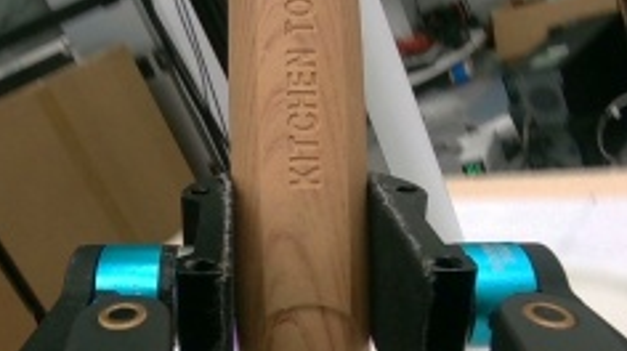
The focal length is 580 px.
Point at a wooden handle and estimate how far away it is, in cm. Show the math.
Position in the image: (298, 166)
Edge pixels: (231, 155), (362, 151)
Size in the image = sqrt((362 - 231)^2 + (155 - 151)^2) = 131 px
Actual size: about 2.1 cm
Distance from the camera = focal length * actual size / size in the image = 580 * 2.1 / 131 = 9.3 cm
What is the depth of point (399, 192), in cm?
9.2
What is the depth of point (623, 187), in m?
0.397
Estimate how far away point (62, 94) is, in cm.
196.5
